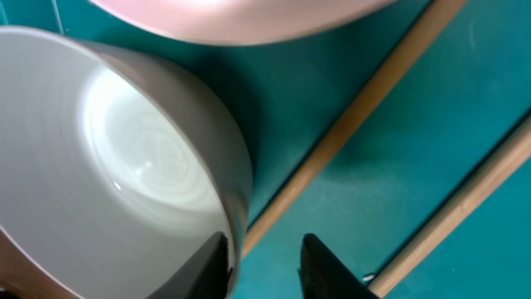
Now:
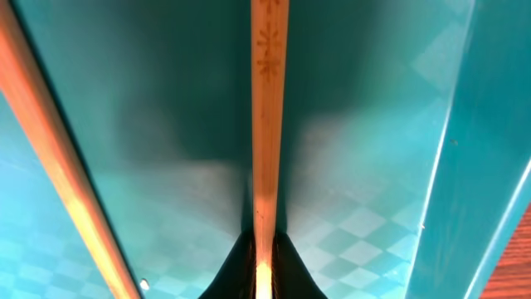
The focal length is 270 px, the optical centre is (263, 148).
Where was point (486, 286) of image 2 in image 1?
out of view
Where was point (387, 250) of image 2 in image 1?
out of view
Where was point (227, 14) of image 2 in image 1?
out of view
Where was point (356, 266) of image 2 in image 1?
out of view
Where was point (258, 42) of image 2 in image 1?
out of view
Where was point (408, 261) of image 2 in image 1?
out of view
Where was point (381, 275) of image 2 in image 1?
out of view
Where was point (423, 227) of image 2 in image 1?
out of view
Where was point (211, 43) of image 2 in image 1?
out of view
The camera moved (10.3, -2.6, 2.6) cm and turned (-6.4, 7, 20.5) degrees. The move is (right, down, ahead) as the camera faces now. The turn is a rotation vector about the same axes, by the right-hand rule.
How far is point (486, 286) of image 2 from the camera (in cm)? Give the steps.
Same point in image 1: out of view, so can't triangulate
Estimated depth ≈ 11.7 cm
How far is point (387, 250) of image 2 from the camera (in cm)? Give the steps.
Same point in image 1: out of view, so can't triangulate
Estimated depth ≈ 10.1 cm
